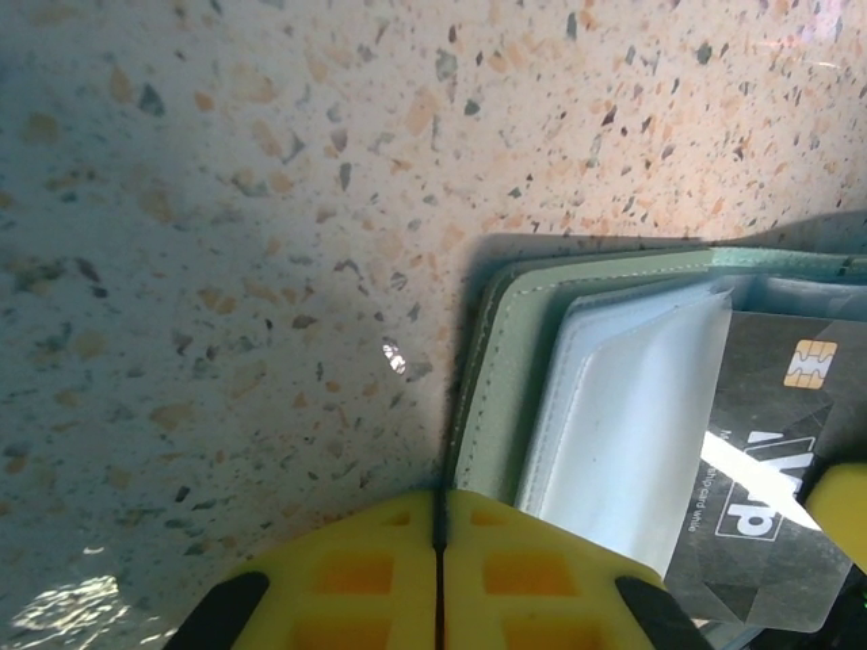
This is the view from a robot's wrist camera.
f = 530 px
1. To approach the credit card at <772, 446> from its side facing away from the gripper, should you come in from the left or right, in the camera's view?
right
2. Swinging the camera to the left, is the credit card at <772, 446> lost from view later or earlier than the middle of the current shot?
earlier
